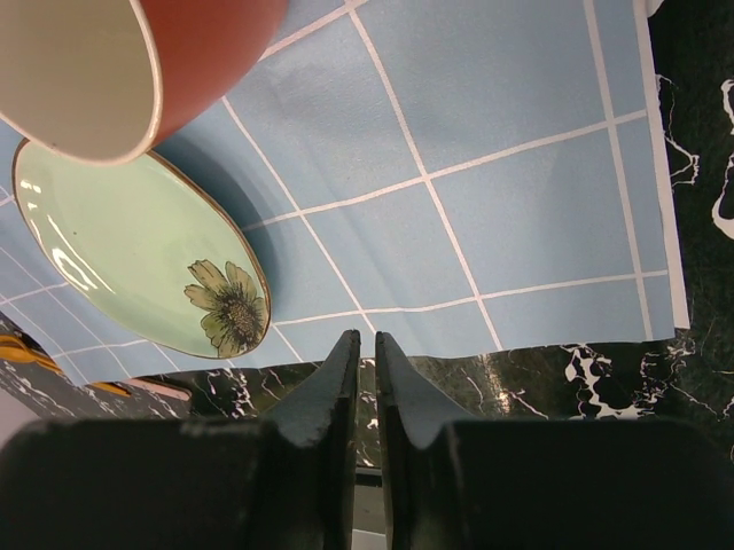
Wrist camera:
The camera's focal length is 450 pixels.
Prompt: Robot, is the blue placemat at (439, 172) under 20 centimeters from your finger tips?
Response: Yes

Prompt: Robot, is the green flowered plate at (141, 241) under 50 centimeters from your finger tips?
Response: Yes

